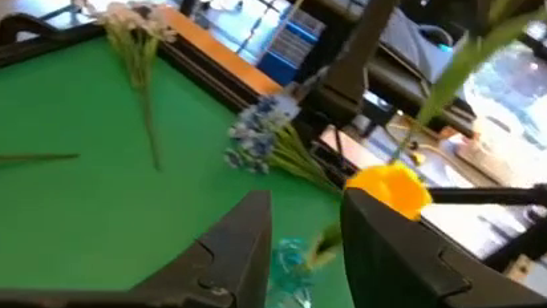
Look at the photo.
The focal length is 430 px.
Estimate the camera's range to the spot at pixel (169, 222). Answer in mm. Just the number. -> 515
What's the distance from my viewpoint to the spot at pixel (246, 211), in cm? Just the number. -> 9
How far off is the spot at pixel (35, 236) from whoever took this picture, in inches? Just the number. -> 16
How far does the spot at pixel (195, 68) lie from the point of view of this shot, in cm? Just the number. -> 76
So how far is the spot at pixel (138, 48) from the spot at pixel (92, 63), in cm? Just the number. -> 8
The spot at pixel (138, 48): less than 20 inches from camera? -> no
